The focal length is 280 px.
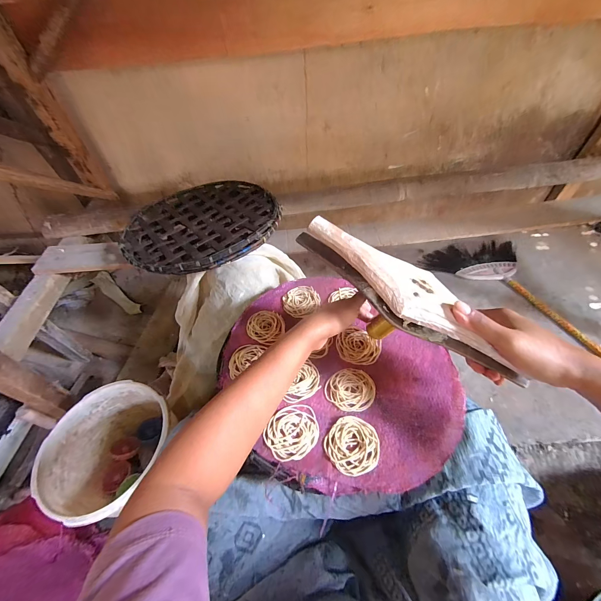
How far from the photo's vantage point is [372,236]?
0.71m

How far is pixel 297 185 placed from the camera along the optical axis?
1058mm

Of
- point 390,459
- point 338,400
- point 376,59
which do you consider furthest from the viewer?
point 376,59

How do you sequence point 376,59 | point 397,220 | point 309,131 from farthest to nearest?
1. point 397,220
2. point 309,131
3. point 376,59

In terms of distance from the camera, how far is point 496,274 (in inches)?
40.66

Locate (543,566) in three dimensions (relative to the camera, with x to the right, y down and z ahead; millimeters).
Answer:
(309, 339, 361)

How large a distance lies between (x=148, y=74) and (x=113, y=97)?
14.4cm

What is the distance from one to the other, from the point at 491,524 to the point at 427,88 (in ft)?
3.42

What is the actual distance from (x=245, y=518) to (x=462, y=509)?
29.8cm

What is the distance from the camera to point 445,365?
0.42 m

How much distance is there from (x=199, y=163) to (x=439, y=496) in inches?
45.08

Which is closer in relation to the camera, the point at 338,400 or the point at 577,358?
the point at 577,358

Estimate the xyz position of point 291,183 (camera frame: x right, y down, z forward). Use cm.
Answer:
(-3.3, -43.8, 105.5)

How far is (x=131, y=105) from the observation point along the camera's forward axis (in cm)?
89.5

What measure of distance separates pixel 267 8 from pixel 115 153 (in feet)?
2.25

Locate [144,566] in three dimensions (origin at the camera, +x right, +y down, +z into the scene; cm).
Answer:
(-10.7, 18.2, 19.3)

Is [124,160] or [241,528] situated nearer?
[241,528]

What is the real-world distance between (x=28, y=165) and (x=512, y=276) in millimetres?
1884

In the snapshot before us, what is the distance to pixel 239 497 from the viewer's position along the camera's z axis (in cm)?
39.4

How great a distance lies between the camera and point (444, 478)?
41.0 cm

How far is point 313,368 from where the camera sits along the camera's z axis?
44.0 centimetres

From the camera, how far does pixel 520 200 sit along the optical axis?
3.681 feet
